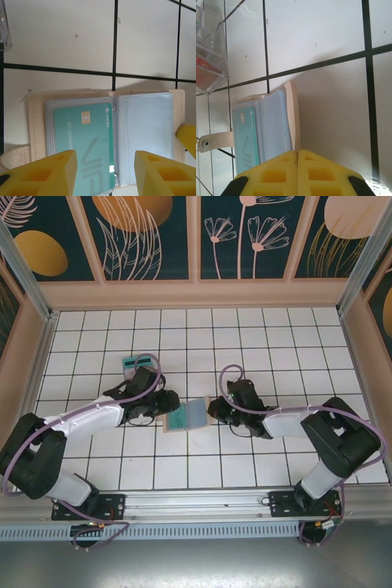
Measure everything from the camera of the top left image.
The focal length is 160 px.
**Question:** How far ahead of the fingertips, along the approach axis, is the teal-green card @ 81,138?
Options: 2 cm | 4 cm
**Answer:** 4 cm

**Question:** Can you tell me the distance from the gripper's fingers to the opened card holder @ 145,122?
Options: 2 cm | 5 cm | 3 cm | 9 cm
**Answer:** 9 cm

**Question:** Sideways distance, fingertips to the teal-green card @ 81,138?
Options: 2 cm right | 2 cm left
**Answer:** 2 cm left

